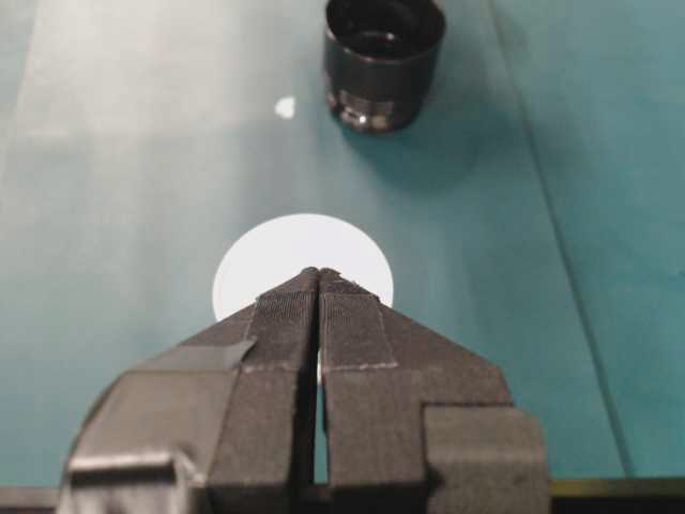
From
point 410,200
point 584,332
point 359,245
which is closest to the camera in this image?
point 359,245

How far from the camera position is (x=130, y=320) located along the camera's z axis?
37.9 centimetres

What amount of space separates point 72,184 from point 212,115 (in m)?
0.10

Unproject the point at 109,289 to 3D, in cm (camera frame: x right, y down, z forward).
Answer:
(-12.8, 1.2, 39.0)

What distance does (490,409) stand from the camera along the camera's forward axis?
8.1 cm

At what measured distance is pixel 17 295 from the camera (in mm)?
389

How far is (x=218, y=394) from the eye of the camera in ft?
0.29

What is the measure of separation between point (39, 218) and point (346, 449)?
0.38 metres

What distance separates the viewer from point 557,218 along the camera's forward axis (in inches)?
16.05

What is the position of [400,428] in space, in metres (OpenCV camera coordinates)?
(0.007, 0.018, 0.079)

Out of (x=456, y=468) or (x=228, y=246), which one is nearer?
(x=456, y=468)

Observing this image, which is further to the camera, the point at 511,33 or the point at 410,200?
the point at 511,33

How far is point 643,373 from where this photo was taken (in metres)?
0.36

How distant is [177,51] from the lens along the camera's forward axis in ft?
1.60

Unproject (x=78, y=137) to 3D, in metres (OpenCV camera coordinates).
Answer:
(-0.167, -0.084, 0.448)

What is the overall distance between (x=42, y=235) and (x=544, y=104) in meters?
0.32

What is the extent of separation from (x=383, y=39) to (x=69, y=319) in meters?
0.28

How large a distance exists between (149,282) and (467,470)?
0.34 meters

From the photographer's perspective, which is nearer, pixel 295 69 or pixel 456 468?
pixel 456 468

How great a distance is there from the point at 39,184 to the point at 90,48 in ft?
0.40

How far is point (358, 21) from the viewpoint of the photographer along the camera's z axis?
1.535ft

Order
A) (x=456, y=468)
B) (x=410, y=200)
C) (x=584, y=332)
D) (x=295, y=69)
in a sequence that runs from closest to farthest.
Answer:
1. (x=456, y=468)
2. (x=584, y=332)
3. (x=410, y=200)
4. (x=295, y=69)

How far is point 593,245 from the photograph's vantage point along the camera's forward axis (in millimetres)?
398
